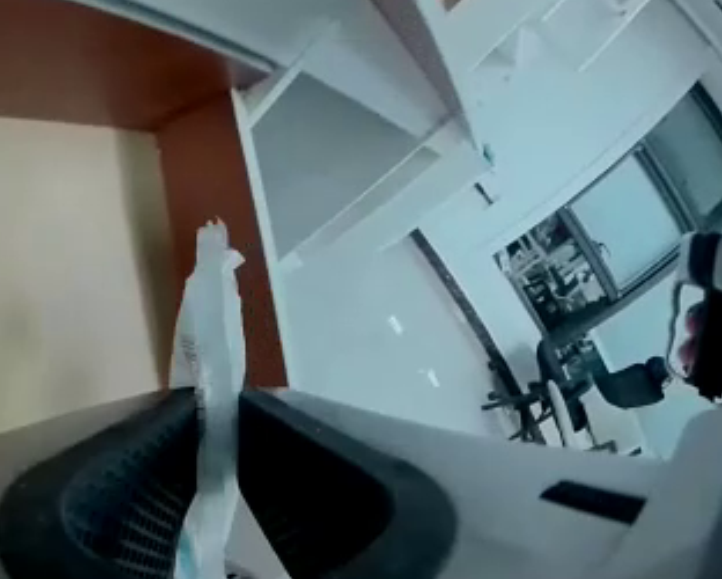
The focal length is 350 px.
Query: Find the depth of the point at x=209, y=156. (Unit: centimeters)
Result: 24.3
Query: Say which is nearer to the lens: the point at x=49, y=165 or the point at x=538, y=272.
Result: point at x=49, y=165
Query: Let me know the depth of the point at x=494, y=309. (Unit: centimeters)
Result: 311.0
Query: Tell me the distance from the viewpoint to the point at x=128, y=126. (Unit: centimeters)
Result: 22.3
